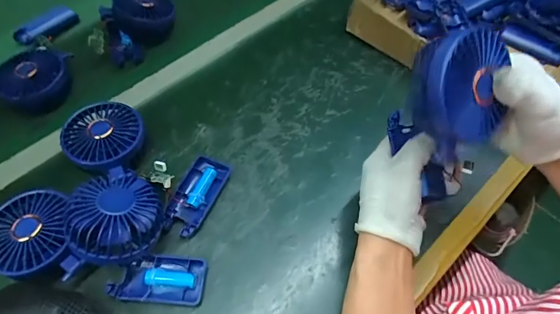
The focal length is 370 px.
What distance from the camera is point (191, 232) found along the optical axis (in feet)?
1.31

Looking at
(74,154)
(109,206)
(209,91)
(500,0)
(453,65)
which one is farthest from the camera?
(500,0)

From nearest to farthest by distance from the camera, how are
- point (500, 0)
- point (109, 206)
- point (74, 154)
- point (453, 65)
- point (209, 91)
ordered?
1. point (453, 65)
2. point (109, 206)
3. point (74, 154)
4. point (209, 91)
5. point (500, 0)

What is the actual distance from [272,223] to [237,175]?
73mm

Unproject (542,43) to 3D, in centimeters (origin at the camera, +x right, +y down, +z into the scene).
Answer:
(37.8, -16.4, 53.9)

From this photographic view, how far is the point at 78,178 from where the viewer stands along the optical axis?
18.63 inches

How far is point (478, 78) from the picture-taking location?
282mm

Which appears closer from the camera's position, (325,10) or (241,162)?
(241,162)

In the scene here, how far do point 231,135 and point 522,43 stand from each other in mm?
463

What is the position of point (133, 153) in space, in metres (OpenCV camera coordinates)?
(-0.167, -0.004, 0.429)

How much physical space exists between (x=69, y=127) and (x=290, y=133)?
25.9 centimetres

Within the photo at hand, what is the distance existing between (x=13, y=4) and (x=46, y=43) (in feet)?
0.91

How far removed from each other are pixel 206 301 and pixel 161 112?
23.8cm

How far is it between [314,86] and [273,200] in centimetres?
18.6

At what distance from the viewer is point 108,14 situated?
0.53 m

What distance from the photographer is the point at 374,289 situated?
1.015 ft

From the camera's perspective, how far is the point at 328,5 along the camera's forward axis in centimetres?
59.8

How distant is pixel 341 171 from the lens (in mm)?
444

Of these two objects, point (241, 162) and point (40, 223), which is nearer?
point (40, 223)

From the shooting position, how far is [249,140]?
1.552 feet

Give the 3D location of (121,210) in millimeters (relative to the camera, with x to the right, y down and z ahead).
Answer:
(-146, 50, 346)

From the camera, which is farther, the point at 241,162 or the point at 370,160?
the point at 241,162

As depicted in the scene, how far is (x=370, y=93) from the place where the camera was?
51.6 centimetres
